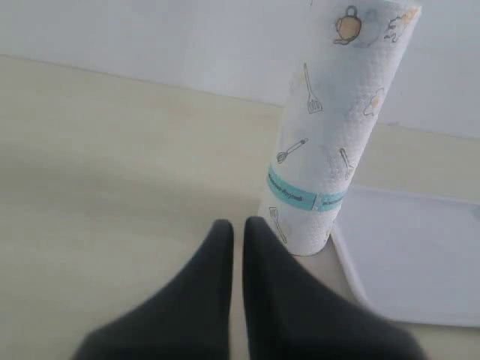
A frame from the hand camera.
Which side of the paper towel roll at (355, 40) do I put my fingers on to slide it farther from the gripper, right or left, in the camera view?
(A) right (B) left
B
If the image were mirrored left to right before planning, on which side, left or right, would the white tray at (407, 247) appear?
(A) right (B) left
B
